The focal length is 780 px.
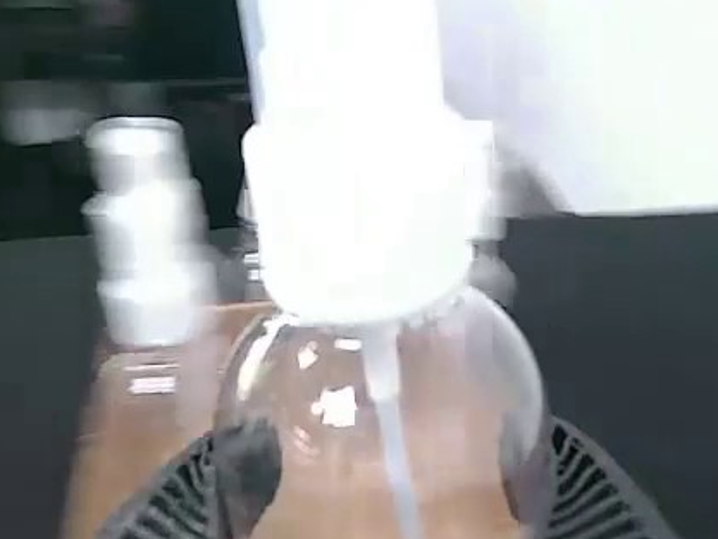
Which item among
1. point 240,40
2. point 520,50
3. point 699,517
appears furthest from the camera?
point 240,40

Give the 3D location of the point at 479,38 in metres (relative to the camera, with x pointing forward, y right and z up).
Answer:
(1.251, 0.192, 0.368)

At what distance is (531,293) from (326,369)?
1.032 feet

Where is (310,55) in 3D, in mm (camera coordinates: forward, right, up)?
(76, -5, 20)

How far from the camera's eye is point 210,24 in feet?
5.285

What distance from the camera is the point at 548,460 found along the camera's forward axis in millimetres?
108

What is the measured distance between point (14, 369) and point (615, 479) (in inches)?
12.53

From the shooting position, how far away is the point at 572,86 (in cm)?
97.3

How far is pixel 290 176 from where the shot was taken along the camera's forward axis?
3.22 inches

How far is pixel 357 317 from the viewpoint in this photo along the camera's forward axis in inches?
3.48

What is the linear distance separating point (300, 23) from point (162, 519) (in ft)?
0.210

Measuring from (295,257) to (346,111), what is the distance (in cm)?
1.8

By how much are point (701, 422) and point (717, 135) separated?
473mm

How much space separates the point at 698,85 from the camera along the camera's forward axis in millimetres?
727

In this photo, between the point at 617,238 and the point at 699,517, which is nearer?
the point at 699,517

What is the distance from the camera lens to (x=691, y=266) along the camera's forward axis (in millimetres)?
409

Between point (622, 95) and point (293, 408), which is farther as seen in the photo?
point (622, 95)

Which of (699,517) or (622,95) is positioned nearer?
(699,517)

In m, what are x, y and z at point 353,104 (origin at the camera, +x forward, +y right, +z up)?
(0.078, 0.000, 0.016)

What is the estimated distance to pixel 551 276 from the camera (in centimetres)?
40.7

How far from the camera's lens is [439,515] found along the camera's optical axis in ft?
0.325

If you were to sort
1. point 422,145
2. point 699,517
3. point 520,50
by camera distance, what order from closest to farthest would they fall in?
point 422,145 < point 699,517 < point 520,50
